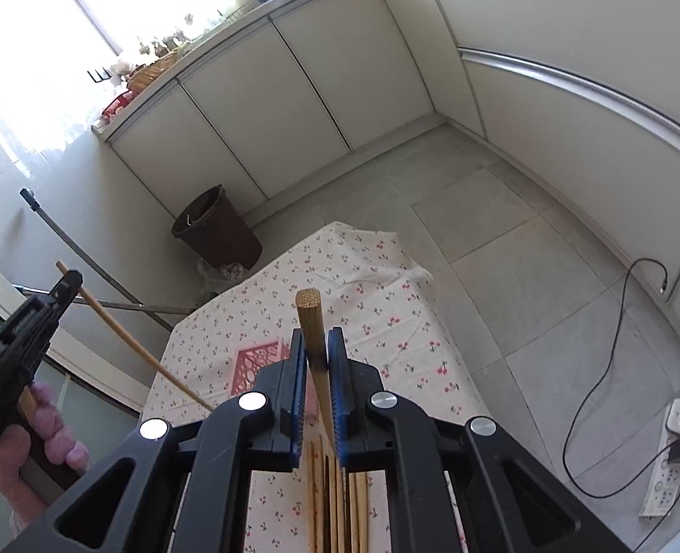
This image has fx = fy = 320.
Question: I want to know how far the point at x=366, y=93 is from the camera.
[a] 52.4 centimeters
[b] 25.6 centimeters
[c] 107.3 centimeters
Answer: c

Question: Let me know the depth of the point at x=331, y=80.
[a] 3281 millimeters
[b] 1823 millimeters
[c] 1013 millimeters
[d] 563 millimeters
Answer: c

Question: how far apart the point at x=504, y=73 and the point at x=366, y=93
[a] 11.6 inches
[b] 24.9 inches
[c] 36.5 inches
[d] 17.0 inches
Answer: b

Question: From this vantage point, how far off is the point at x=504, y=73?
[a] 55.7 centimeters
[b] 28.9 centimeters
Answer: a

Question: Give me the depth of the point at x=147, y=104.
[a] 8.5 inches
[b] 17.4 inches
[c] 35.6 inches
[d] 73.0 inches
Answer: c

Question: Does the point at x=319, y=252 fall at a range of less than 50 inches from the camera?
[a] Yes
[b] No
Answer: a

